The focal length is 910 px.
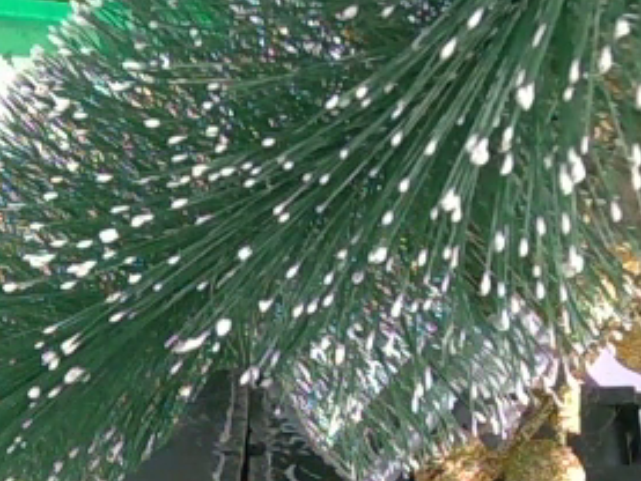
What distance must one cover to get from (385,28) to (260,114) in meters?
0.024

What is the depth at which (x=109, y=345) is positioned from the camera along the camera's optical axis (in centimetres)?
15.7

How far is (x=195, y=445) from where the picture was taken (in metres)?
0.108

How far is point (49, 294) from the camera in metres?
0.161

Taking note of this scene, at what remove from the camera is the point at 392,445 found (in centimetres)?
15.5

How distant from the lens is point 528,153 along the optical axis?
0.140 m

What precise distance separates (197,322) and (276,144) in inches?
1.30

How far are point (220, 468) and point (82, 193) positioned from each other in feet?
0.238

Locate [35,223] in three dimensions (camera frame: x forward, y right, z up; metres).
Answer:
(0.161, -0.052, 0.003)

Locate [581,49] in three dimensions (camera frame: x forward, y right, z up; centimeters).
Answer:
(13.3, 3.7, 2.7)

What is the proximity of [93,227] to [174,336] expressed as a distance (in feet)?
0.079

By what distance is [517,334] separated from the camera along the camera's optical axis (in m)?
0.153

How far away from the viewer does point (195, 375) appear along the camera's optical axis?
157 mm

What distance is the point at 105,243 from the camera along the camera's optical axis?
0.156 m

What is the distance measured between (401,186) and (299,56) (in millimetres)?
26

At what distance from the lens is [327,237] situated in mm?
145

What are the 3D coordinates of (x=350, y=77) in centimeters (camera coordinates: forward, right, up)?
(14.2, 0.4, 2.5)
